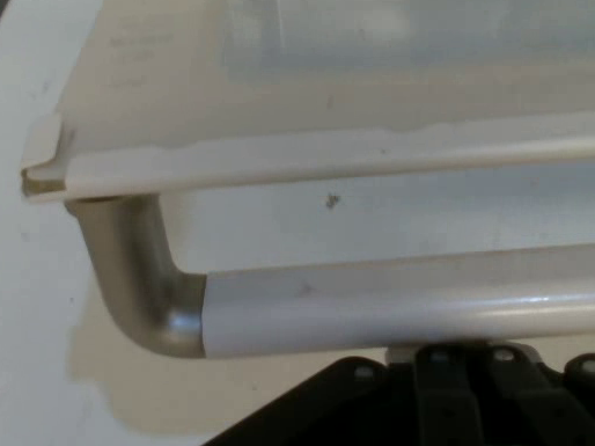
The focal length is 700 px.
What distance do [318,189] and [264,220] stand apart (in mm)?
27

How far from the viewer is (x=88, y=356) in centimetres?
28.6

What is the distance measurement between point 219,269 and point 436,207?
0.314 feet

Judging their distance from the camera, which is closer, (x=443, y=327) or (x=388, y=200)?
(x=443, y=327)

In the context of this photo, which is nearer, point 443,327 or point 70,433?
point 443,327

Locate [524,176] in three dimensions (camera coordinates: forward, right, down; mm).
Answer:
(299, 98, -20)

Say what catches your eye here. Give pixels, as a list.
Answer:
- handle bar [433, 313]

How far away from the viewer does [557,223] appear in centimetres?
29.0

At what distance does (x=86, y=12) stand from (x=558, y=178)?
23.8 cm

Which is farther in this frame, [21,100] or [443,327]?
[21,100]

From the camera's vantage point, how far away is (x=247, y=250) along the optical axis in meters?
0.297

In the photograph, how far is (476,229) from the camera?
0.957 ft

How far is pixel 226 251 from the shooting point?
0.298m

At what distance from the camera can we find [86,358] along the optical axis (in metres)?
0.285

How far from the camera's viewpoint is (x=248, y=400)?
27.3 cm

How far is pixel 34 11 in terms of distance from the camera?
1.159ft

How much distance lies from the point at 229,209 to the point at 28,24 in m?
0.145

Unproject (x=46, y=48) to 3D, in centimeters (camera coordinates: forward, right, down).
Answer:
(34.4, -12.1, -8.5)
